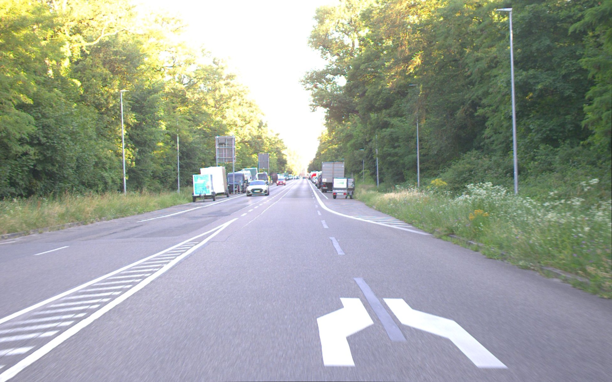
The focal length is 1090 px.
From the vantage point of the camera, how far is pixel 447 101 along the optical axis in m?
76.4

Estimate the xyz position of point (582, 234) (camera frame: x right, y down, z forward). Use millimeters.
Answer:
(4736, 796, 18581)

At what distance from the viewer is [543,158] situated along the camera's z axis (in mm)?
50918

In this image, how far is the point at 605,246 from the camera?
15155 mm

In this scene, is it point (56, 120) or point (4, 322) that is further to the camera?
point (56, 120)

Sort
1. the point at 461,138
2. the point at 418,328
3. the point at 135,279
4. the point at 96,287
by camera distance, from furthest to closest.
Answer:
1. the point at 461,138
2. the point at 135,279
3. the point at 96,287
4. the point at 418,328

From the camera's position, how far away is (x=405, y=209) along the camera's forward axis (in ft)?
149

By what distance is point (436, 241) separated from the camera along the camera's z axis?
28785 millimetres

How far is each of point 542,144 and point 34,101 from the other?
24.5 m

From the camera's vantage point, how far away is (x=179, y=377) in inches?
342

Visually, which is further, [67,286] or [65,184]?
[65,184]

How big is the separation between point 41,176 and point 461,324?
46683 mm

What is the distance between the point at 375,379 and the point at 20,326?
15.8ft

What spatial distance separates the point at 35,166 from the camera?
53863mm

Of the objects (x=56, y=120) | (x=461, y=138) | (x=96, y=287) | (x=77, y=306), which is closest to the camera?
(x=77, y=306)

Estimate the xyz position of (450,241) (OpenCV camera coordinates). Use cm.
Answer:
(382, 141, 2844)

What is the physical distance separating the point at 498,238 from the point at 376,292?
10585mm

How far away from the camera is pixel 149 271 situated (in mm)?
18798

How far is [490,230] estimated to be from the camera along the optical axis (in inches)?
992

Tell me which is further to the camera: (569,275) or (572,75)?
(572,75)

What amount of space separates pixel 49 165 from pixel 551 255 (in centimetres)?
4091

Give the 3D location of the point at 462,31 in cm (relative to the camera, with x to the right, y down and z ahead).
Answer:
(1021, -997, 7025)

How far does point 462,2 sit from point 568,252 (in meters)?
51.0
